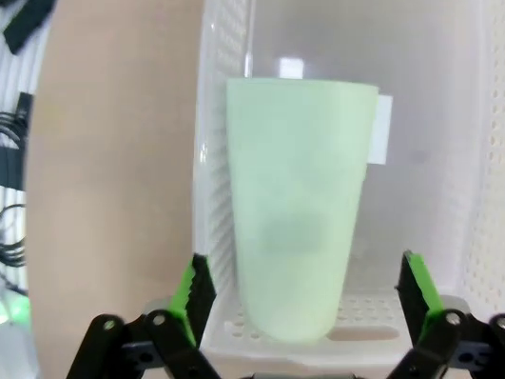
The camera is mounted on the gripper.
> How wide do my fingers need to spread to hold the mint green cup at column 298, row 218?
6.7 centimeters.
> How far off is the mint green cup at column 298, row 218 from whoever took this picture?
16.9 centimeters.
